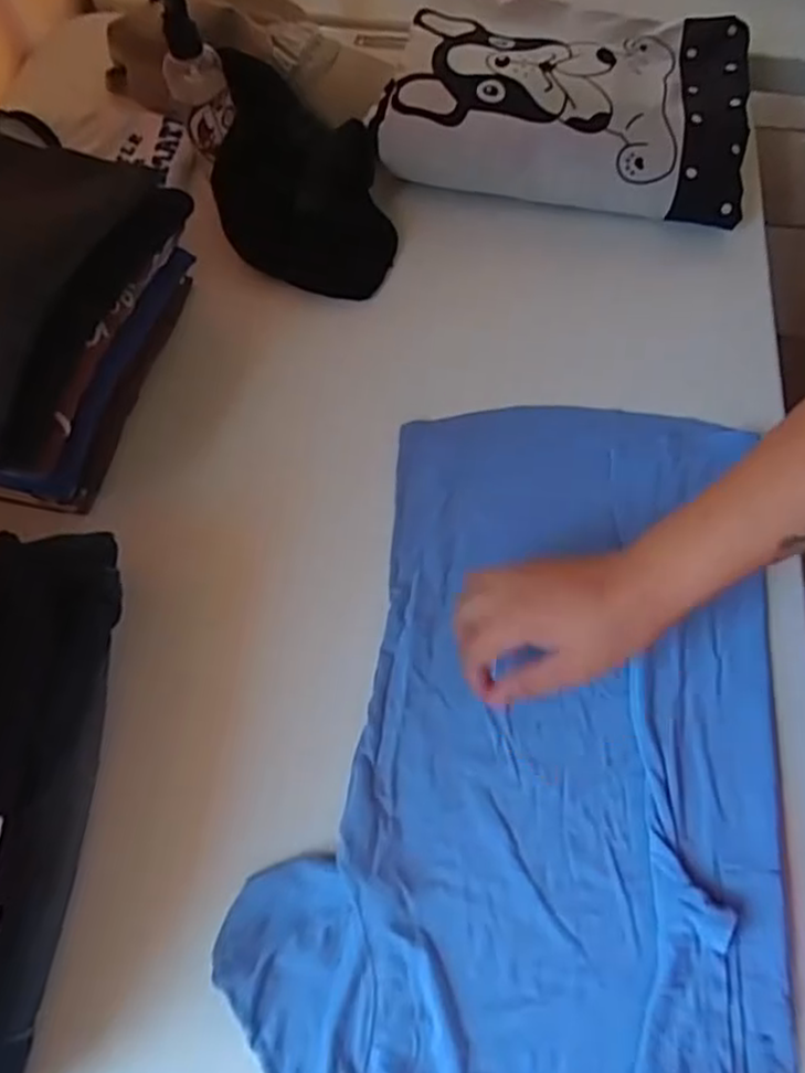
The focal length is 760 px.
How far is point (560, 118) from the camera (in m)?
0.660
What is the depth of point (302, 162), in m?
0.630
